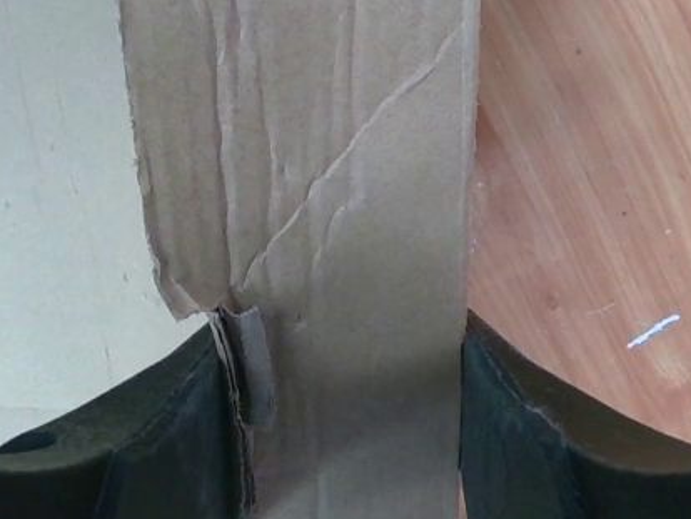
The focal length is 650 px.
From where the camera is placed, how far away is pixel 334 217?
0.373ft

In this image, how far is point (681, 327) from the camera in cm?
28.8

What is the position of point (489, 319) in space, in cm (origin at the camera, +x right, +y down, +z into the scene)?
(6.6, 2.7, 29.8)

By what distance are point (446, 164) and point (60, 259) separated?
0.240 metres

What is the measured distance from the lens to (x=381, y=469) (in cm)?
13.0

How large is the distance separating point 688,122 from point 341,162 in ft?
0.653

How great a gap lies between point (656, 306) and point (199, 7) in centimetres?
25.2

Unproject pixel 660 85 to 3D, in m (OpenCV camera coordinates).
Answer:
(0.123, -0.068, 0.247)

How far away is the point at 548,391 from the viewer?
0.095 metres

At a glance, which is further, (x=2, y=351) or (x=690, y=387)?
(x=2, y=351)

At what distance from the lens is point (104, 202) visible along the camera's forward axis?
0.288m

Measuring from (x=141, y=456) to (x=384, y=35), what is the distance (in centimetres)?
7.4

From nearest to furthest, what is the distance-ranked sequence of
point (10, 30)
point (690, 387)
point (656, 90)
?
point (656, 90)
point (10, 30)
point (690, 387)

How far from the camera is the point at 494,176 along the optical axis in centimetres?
27.0

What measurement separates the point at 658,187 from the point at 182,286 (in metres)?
0.218

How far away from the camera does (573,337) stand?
11.68 inches

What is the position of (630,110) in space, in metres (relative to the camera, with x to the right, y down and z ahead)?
(0.113, -0.059, 0.252)

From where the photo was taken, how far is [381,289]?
0.388 feet

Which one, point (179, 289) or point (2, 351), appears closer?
point (179, 289)

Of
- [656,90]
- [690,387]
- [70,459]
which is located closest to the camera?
[70,459]

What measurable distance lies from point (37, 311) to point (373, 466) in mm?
237

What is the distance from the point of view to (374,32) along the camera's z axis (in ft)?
0.349
